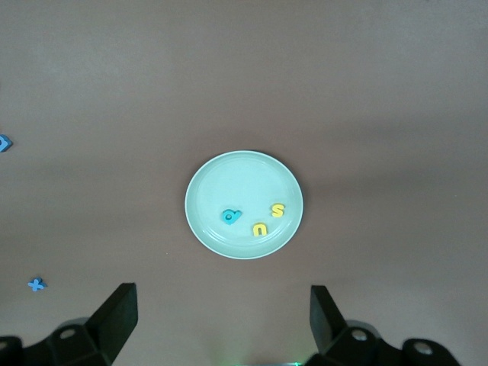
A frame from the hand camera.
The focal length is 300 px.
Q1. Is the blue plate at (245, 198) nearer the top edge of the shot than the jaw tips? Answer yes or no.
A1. yes

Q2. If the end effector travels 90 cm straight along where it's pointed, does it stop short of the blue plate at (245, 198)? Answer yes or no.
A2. no

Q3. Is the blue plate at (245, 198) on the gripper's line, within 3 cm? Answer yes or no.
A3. yes

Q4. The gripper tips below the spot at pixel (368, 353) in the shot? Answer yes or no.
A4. no

